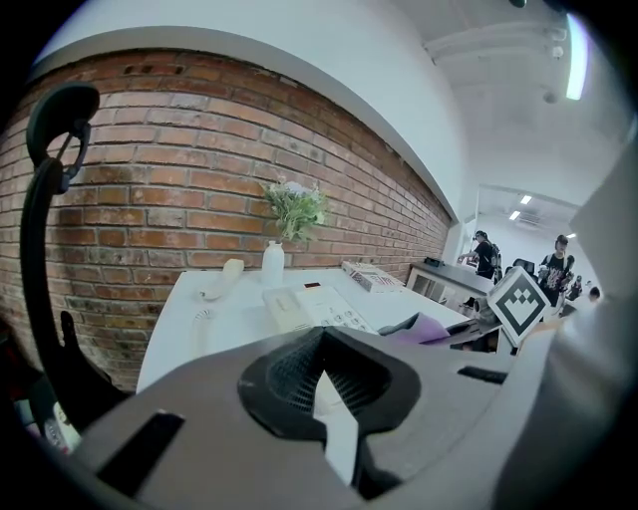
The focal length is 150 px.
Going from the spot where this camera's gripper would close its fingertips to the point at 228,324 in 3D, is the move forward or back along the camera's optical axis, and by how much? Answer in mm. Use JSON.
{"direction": "forward", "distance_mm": 127}

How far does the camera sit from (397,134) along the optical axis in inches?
21.32

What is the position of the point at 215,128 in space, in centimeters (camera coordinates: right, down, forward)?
(-30.3, -36.3, 30.7)

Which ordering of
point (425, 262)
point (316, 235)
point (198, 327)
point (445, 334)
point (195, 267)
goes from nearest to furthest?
point (445, 334), point (198, 327), point (195, 267), point (316, 235), point (425, 262)

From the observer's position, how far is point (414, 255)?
50.12 inches

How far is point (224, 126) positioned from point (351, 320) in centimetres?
60.5

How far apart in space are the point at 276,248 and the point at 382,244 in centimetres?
71.5

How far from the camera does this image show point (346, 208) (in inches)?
25.95

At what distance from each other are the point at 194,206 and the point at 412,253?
1.485 metres

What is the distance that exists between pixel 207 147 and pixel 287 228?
0.339 metres

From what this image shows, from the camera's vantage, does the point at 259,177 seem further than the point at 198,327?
Yes

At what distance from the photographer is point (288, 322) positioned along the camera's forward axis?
215 mm

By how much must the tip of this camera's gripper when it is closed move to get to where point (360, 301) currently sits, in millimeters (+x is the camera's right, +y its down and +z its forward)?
(113, 91, 328)

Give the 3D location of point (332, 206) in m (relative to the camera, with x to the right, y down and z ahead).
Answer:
(0.051, -0.199, 0.615)

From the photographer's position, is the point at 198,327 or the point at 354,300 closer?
the point at 198,327

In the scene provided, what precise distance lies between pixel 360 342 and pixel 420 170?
114.3 cm

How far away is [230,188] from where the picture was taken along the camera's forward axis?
39.0 cm

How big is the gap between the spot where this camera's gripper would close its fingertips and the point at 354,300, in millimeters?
352

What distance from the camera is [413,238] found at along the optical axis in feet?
3.810

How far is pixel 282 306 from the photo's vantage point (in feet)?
0.792

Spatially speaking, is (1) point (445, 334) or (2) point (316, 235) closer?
(1) point (445, 334)

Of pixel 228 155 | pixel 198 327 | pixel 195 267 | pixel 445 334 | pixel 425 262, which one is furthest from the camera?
pixel 425 262

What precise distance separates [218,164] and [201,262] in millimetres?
298

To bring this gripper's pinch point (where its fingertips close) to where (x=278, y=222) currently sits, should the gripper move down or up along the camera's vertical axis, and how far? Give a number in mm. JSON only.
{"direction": "up", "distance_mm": 142}

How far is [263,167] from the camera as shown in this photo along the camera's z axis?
0.424 meters

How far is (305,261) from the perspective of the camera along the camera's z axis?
24.16 inches

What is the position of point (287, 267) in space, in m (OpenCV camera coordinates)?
(-0.127, 0.053, 0.574)
